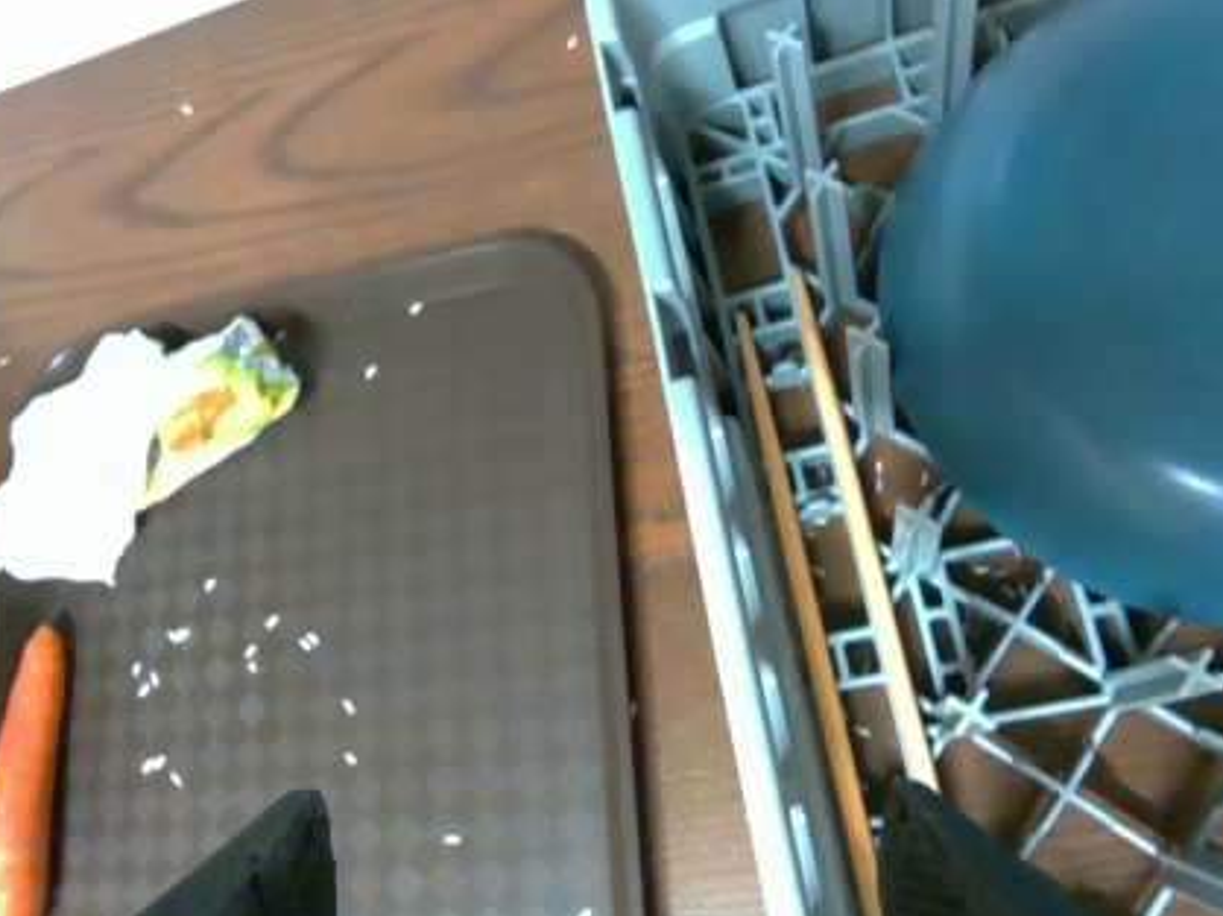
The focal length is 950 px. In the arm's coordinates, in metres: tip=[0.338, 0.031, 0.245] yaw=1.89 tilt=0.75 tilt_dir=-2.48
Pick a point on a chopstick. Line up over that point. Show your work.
Chopstick: pixel (902, 700)
Going straight down, the gripper lands at: (790, 813)
Offset right in the image ≈ 0.029 m
Offset up in the image ≈ 0.033 m
Image right, in the arm's axes = (cos(yaw), sin(yaw)) = (cos(1.89), sin(1.89)) = (-0.314, 0.949)
Image up, in the arm's axes = (-sin(yaw), cos(yaw)) = (-0.949, -0.314)
Move = offset right · image right + offset up · image up = 0.029 · (-0.314, 0.949) + 0.033 · (-0.949, -0.314) = (-0.040, 0.017) m
Goal = tip + move = (0.338, 0.031) + (-0.040, 0.017) = (0.298, 0.048) m
Distance to move = √((-0.040)² + 0.017²) = 0.043 m
Lined up already (within 0.02 m)? 0.043 ≥ 0.02, so no
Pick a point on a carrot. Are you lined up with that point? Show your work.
Carrot: pixel (7, 882)
Going straight down, the gripper lands at: (790, 813)
Offset right in the image ≈ -0.327 m
Offset up in the image ≈ -0.037 m
Image right, in the arm's axes = (cos(yaw), sin(yaw)) = (cos(1.89), sin(1.89)) = (-0.314, 0.949)
Image up, in the arm's axes = (-sin(yaw), cos(yaw)) = (-0.949, -0.314)
Move = offset right · image right + offset up · image up = -0.327 · (-0.314, 0.949) + (-0.037) · (-0.949, -0.314) = (0.138, -0.299) m
Goal = tip + move = (0.338, 0.031) + (0.138, -0.299) = (0.476, -0.268) m
Distance to move = √(0.138² + (-0.299)²) = 0.329 m
Lined up (within 0.02 m)? 0.329 ≥ 0.02, so no
